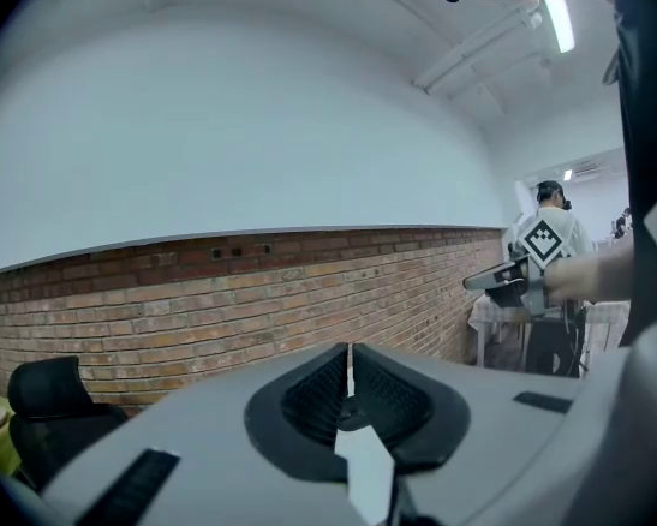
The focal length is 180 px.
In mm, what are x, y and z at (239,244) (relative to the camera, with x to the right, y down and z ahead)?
(-356, -73, 691)

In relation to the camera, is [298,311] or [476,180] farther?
[476,180]

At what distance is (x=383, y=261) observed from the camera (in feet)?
3.24

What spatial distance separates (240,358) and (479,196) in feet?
7.63

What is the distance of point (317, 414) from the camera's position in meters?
0.08

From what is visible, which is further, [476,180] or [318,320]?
[476,180]

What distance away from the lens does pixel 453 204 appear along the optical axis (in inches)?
44.95

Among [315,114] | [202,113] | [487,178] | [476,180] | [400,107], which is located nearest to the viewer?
[202,113]

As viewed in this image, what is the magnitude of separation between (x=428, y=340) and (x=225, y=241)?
1356 millimetres

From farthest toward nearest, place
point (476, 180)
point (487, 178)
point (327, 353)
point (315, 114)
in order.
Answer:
point (487, 178), point (476, 180), point (315, 114), point (327, 353)

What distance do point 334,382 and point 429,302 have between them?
4.200ft

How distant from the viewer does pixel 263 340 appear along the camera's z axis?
0.70 m

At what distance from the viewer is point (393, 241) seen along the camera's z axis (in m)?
1.03

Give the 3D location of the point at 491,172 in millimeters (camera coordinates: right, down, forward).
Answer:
(2280, -1281, 1803)

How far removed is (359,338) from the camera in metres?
0.89

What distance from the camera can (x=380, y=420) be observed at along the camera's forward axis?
7.8 centimetres

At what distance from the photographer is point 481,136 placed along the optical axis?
183.2 cm

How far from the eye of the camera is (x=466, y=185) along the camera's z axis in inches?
51.24

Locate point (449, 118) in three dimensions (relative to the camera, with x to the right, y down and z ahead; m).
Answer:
(1.259, -1.544, 1.351)

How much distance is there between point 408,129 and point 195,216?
1327 mm

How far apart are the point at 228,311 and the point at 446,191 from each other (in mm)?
1506

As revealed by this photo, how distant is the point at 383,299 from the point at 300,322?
18.63 inches
